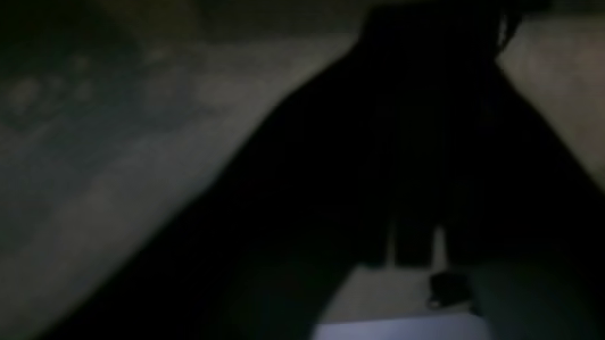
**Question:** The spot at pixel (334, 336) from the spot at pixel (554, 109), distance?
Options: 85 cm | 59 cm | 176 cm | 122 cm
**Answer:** 59 cm

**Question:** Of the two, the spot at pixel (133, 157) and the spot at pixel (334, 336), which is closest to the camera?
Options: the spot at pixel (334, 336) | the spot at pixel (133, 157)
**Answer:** the spot at pixel (133, 157)

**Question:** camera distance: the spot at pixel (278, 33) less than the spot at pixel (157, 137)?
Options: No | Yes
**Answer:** Yes

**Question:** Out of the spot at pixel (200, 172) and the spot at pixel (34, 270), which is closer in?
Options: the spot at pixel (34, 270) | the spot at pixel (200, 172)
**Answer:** the spot at pixel (200, 172)

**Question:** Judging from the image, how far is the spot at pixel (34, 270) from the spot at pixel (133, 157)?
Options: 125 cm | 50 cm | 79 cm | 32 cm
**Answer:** 32 cm

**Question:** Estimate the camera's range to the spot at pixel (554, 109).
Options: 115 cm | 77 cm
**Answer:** 77 cm

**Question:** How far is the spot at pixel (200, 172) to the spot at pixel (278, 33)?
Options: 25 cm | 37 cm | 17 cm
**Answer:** 25 cm

